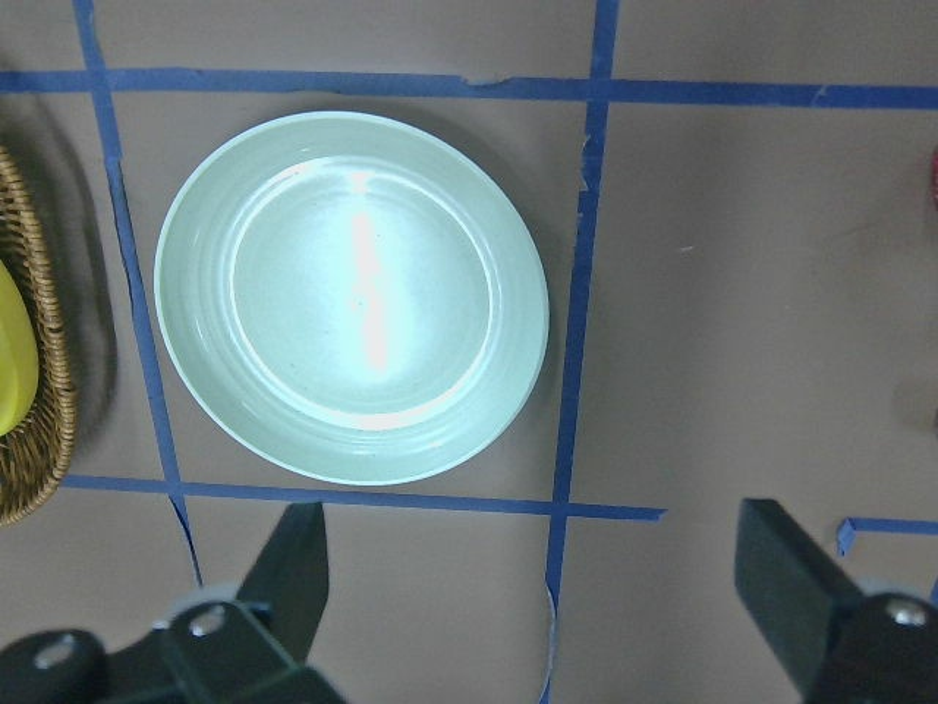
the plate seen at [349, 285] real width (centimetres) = 20
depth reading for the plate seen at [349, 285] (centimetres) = 35
